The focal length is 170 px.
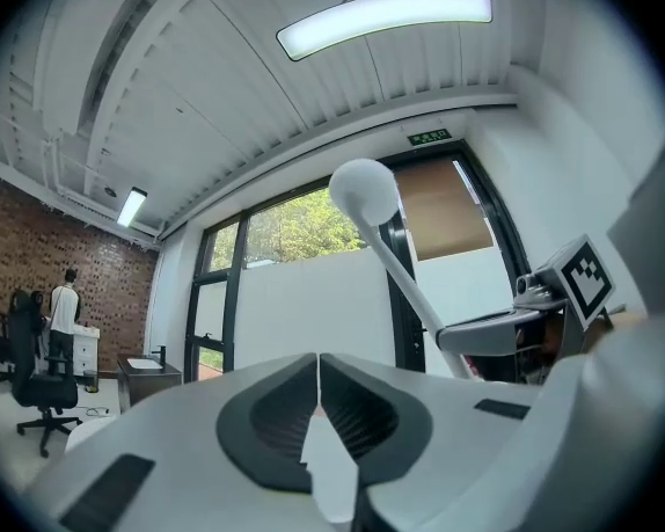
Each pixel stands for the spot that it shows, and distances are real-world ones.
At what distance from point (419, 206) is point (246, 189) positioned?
2241mm

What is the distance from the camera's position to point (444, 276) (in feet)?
4.668

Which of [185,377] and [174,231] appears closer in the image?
[185,377]

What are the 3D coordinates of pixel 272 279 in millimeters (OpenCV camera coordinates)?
(-713, 169, 2020)

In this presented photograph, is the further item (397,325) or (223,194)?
(223,194)

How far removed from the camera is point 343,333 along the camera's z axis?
1.564 meters

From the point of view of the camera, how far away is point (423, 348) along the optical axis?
1302mm

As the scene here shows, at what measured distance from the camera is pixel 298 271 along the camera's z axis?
192.3 cm

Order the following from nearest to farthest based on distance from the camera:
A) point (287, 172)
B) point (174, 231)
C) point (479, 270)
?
point (479, 270), point (287, 172), point (174, 231)

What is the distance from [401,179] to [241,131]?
2019mm

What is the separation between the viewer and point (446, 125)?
1.488m

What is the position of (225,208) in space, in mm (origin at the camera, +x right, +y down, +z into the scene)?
(-1734, -947, 2476)

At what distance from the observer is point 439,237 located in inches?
60.51

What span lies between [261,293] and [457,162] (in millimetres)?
2826

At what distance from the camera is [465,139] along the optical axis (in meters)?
1.595

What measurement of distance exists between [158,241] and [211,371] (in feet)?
10.931

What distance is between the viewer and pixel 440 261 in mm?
1469
